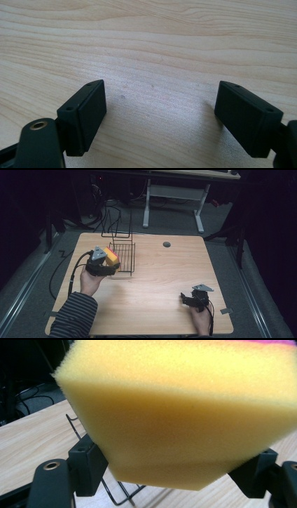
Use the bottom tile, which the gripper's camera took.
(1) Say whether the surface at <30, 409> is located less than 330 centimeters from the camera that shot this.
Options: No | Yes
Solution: Yes
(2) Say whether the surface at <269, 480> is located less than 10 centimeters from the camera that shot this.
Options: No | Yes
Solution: Yes
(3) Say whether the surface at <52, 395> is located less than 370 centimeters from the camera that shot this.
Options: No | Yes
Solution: Yes
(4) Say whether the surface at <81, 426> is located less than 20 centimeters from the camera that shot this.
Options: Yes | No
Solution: No
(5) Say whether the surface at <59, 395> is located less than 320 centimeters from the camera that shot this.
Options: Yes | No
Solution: Yes
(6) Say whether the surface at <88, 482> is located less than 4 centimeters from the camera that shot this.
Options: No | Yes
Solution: No
